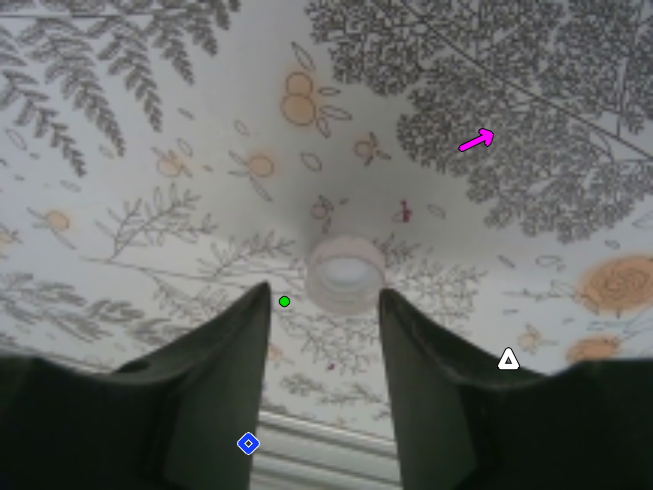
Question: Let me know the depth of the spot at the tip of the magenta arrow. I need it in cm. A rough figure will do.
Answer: 13 cm

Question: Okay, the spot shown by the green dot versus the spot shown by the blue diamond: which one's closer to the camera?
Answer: the spot shown by the blue diamond

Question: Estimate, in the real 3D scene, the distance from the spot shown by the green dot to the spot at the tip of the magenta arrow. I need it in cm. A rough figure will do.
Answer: 10 cm

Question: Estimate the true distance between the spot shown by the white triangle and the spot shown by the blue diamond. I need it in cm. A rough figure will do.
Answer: 13 cm

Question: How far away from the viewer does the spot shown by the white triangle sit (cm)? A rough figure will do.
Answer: 18 cm

